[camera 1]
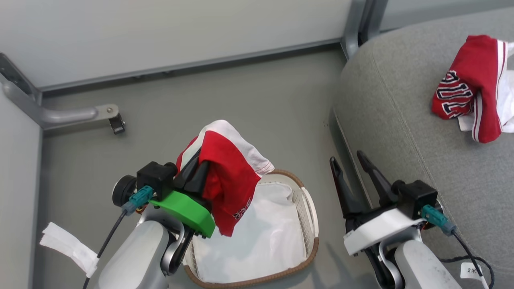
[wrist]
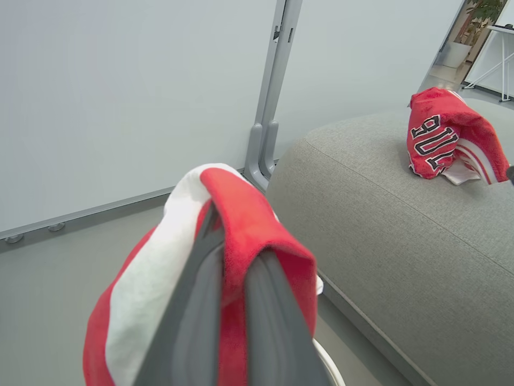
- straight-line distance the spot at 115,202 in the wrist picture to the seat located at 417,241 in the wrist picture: 25.1 in
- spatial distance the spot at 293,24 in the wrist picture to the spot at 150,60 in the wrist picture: 15.5 in
